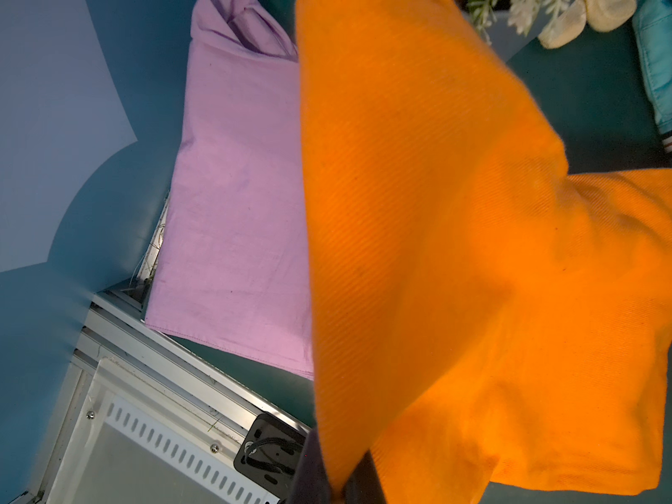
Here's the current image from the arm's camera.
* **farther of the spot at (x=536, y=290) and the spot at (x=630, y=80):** The spot at (x=630, y=80).
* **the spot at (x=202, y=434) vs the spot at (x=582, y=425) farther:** The spot at (x=202, y=434).
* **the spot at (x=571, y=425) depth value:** 21.6 cm.
